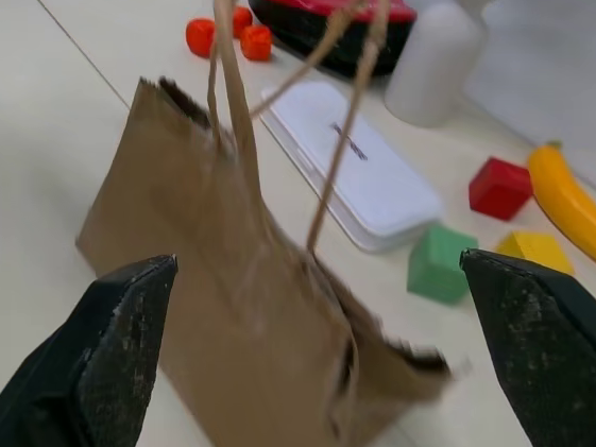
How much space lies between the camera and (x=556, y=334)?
71 millimetres

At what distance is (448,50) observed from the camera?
0.46 meters

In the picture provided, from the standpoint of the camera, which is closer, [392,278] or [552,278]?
[552,278]

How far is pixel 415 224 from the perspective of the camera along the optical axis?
0.36 metres

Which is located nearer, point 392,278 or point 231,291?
point 231,291

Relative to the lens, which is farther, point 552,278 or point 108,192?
point 108,192

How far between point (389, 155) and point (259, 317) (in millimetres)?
266

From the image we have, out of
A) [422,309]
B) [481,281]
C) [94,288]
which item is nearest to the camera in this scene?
[94,288]

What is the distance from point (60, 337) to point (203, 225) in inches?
5.57

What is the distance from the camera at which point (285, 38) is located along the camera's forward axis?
1.819ft

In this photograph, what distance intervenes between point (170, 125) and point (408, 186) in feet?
0.78

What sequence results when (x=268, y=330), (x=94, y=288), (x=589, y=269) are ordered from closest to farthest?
1. (x=94, y=288)
2. (x=268, y=330)
3. (x=589, y=269)

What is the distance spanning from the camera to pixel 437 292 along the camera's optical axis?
1.103 feet

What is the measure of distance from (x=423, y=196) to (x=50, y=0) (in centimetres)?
50.5

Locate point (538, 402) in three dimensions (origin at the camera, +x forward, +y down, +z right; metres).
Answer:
(0.075, 0.032, 0.043)

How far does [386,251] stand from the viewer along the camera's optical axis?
1.198 feet

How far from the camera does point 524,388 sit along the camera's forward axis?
3.12 inches

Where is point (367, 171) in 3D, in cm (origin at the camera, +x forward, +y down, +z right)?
(38.2, -4.7, 6.2)

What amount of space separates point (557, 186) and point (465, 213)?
114 mm

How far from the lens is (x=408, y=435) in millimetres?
260

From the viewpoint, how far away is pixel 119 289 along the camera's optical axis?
7.3 cm

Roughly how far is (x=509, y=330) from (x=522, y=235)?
0.32m

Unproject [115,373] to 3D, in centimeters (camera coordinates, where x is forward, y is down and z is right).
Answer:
(6.6, 2.4, -3.0)
